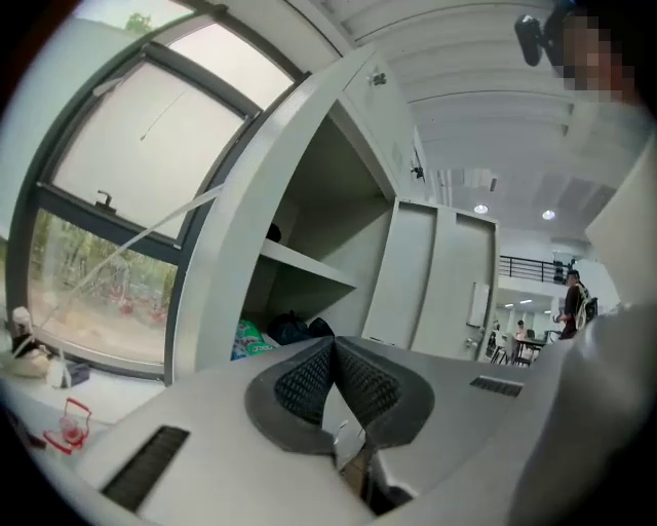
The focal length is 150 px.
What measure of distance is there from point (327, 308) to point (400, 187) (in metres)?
0.353

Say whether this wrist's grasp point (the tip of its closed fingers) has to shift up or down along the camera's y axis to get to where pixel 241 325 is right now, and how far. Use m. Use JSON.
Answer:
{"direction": "down", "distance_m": 0.069}

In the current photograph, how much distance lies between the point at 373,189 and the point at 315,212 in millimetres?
225

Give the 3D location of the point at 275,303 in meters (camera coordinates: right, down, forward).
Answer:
(-0.192, 0.147, 0.524)

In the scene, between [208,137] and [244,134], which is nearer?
[208,137]

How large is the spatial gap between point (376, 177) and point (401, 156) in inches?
5.99

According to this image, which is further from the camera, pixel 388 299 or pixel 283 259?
pixel 388 299

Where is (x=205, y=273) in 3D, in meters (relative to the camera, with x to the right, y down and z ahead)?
(-0.096, 0.009, 0.101)

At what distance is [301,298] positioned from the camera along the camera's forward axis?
45.0 cm

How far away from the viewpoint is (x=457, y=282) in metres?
0.266

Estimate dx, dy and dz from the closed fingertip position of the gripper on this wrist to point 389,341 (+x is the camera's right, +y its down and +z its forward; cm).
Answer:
(11.1, 10.5, 16.9)

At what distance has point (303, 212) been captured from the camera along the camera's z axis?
532 mm

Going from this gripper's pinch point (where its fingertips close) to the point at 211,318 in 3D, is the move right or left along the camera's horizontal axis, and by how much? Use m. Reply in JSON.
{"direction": "left", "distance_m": 0.096}

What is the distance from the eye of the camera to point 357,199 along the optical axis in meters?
0.383

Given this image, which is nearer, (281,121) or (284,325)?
(281,121)

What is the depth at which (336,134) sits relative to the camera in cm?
20.6

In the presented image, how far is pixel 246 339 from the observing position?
22.9 cm

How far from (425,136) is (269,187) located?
211.0 centimetres

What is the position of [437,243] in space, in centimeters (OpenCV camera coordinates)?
(22.3, -3.8, 28.1)

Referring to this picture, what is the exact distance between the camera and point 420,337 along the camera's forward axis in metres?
0.252

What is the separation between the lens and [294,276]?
1.639 ft

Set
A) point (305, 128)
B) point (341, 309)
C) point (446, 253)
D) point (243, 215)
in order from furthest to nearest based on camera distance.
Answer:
point (341, 309) > point (446, 253) > point (305, 128) > point (243, 215)

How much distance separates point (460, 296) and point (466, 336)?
0.270 feet

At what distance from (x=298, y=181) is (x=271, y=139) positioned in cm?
27.3

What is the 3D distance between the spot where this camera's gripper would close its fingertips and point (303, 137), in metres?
0.184

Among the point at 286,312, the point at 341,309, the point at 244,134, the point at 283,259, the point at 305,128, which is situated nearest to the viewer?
the point at 305,128

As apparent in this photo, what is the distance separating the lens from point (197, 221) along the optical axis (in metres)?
0.537
